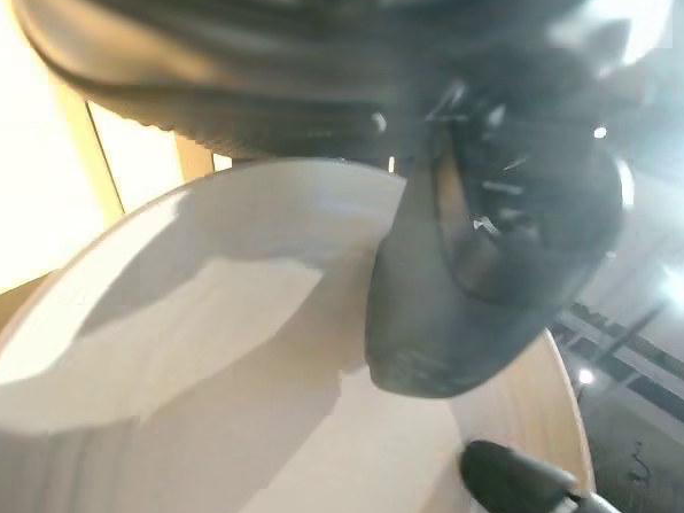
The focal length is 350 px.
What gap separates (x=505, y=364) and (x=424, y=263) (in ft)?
0.099

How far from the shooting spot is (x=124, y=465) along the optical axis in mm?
70

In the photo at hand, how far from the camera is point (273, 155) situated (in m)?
0.080

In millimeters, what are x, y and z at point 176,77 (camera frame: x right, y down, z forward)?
(-44, -48, 96)

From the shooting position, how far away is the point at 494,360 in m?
0.070

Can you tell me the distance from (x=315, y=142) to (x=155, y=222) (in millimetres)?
37

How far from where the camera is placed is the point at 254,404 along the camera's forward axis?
86 mm

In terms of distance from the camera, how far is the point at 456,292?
0.060m

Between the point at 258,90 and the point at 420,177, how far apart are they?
0.032m

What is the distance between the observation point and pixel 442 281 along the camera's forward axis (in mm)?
62

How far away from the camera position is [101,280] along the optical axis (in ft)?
0.204

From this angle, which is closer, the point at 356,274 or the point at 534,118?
the point at 534,118

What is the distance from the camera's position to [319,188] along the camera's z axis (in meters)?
0.082

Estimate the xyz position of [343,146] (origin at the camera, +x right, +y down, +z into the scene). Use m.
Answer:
(0.000, -0.025, 0.080)

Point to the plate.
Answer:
[206,377]

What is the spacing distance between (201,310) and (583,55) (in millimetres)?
110

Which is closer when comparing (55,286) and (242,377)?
(55,286)
